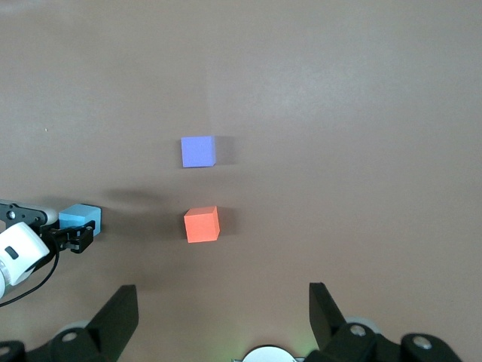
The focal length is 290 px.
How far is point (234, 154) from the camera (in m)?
0.643
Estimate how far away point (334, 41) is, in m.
0.590
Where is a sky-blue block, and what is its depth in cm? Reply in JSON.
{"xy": [79, 214], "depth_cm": 61.1}
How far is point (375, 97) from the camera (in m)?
0.608
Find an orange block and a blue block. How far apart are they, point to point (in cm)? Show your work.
Orange block: pixel (201, 220), depth: about 61.5 cm
Blue block: pixel (198, 148), depth: about 58.4 cm
Offset across the image: about 14.7 cm
Depth offset = 61.5 - 58.4 = 3.1 cm
Straight-line distance = sqrt(offset across the image^2 + depth offset^2) = sqrt(14.7^2 + 3.1^2) = 15.0 cm
